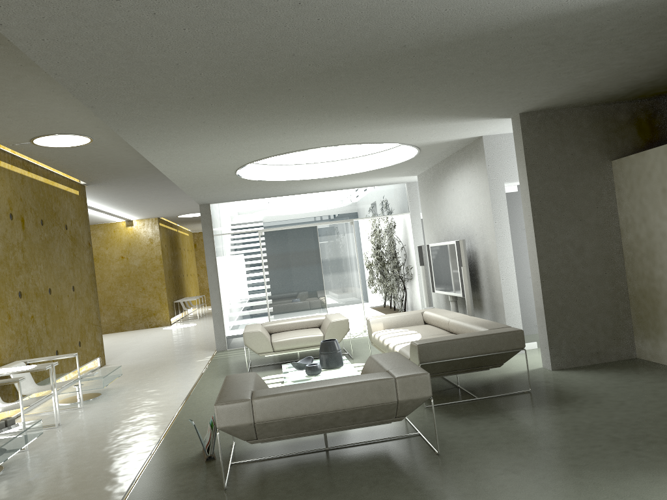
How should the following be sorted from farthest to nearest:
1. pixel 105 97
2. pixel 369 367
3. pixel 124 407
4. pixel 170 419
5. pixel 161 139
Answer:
pixel 124 407
pixel 170 419
pixel 161 139
pixel 369 367
pixel 105 97

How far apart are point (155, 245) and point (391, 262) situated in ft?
29.2

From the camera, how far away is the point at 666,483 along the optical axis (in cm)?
314

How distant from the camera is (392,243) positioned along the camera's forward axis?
38.9 feet

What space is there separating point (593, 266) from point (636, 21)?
9.87ft

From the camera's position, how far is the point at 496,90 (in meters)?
4.99

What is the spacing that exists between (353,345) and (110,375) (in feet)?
12.1

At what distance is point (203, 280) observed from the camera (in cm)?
2536

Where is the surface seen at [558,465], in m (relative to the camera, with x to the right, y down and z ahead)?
(1.39, 1.33, 3.56)

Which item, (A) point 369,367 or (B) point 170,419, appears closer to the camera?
(A) point 369,367

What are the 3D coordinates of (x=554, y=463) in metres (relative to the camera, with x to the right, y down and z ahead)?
(1.38, 1.33, 3.59)

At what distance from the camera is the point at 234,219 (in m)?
10.7

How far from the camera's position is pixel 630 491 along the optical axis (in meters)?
3.10

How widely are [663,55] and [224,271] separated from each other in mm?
7848

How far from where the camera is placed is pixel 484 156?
7070 mm

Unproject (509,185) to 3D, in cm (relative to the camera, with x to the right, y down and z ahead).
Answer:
(221, -81, 726)

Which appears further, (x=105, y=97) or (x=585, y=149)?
(x=585, y=149)

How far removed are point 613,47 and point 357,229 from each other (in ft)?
42.7

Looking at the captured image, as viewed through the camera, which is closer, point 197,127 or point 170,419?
point 197,127

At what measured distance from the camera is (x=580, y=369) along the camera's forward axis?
590cm

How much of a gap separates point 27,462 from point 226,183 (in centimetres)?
458

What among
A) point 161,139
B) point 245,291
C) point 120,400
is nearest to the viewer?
point 161,139

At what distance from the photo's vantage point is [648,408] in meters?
4.42
